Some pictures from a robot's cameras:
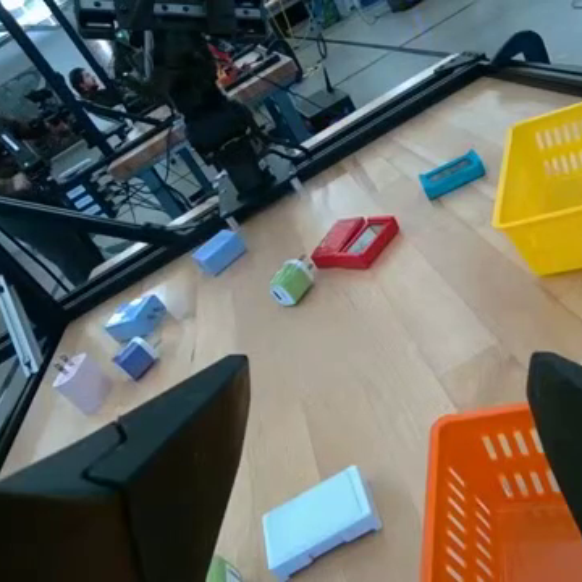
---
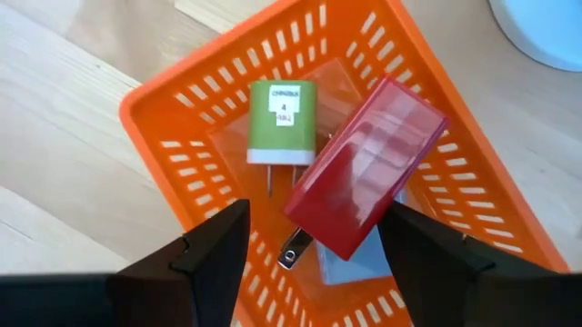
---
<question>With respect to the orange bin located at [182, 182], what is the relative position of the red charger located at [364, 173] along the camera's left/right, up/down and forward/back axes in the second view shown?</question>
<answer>Right by 6.5 cm, up by 0.5 cm, back by 2.7 cm.</answer>
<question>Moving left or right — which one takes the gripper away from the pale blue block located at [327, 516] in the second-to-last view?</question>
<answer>Right.</answer>
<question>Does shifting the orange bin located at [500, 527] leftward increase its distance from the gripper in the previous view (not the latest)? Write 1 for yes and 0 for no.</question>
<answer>0</answer>
